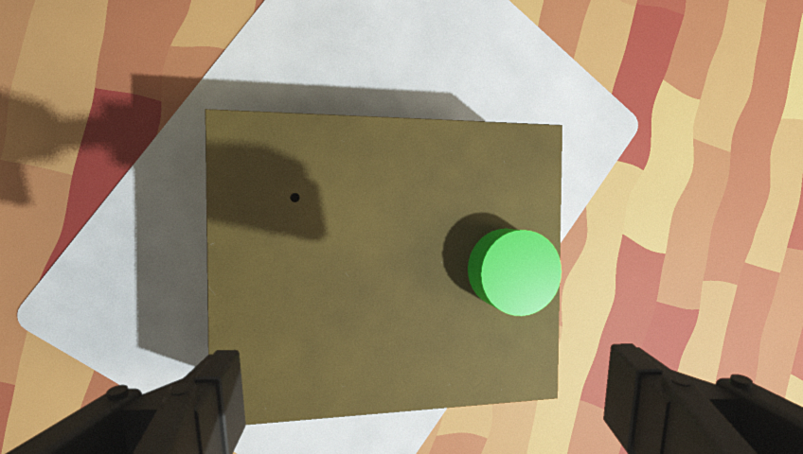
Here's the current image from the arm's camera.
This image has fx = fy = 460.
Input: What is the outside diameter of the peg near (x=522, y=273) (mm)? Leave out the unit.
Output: 44
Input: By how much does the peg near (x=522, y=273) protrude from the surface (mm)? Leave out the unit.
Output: 20
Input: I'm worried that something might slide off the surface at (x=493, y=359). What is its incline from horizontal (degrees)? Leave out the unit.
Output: 0
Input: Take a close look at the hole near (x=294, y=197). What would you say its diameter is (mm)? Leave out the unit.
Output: 5
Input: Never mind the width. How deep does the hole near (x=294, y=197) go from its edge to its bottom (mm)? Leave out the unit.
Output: 9
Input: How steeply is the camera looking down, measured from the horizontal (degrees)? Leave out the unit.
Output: 78
